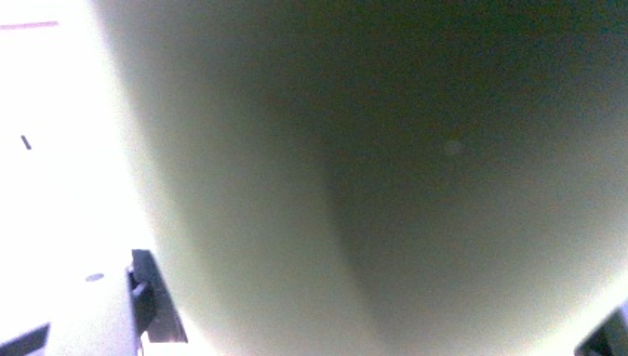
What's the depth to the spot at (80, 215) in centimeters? 129 cm
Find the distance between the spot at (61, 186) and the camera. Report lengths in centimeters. 143 cm
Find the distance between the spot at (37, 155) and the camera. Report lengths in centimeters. 160 cm
